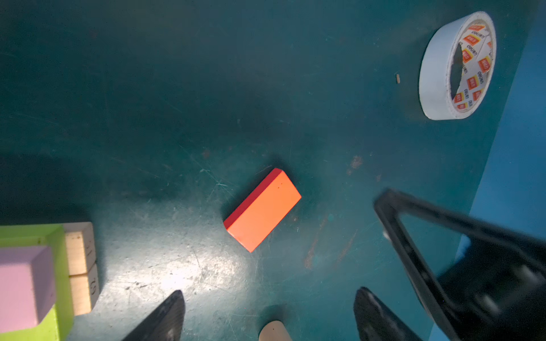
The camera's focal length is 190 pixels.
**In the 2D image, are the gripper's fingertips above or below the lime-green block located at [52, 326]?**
Above

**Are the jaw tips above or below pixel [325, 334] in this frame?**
Above

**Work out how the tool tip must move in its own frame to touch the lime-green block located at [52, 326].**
4 in to the left / 1 in down / 0 in back

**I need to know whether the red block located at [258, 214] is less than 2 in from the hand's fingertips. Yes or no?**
No

